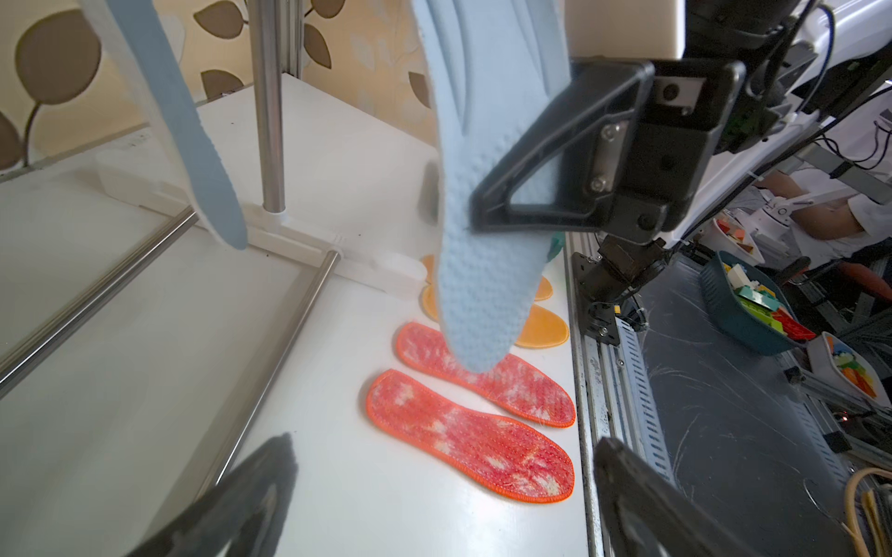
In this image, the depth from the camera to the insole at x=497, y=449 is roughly 0.332m.
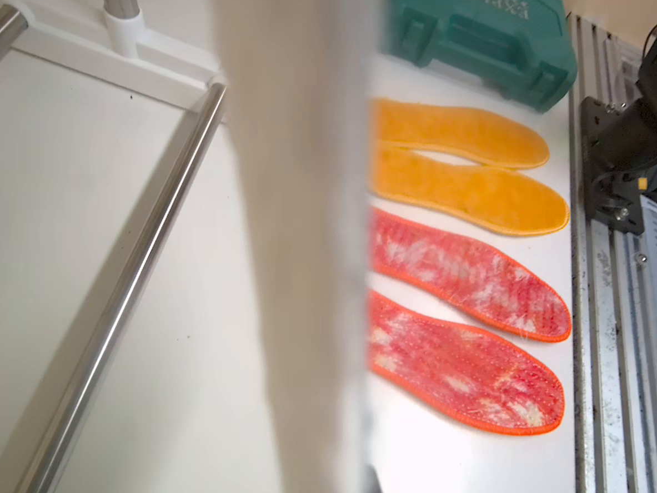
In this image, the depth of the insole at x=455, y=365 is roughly 0.291m.
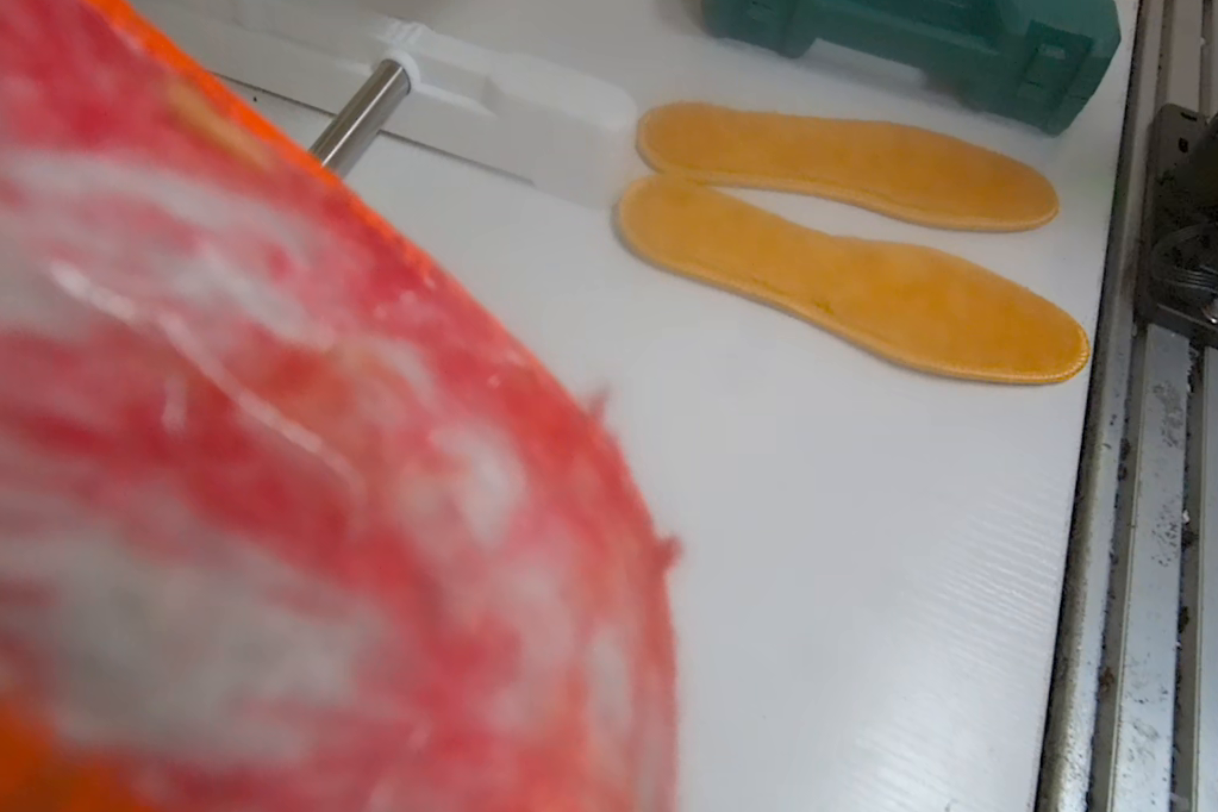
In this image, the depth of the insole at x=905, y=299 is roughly 0.387m.
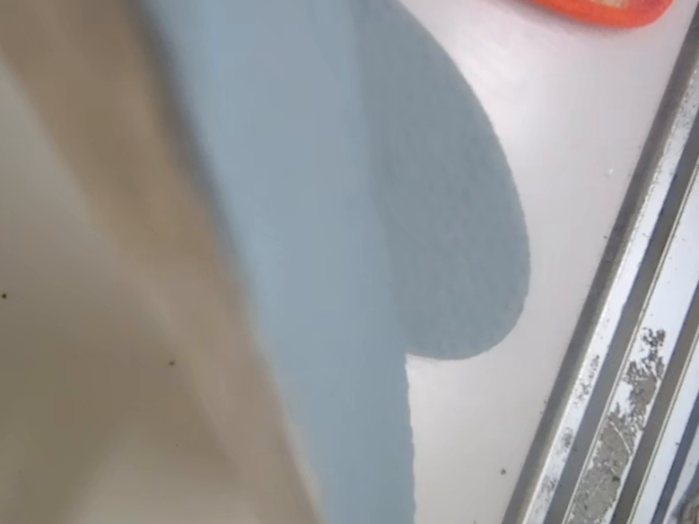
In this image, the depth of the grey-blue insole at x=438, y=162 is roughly 0.199m.
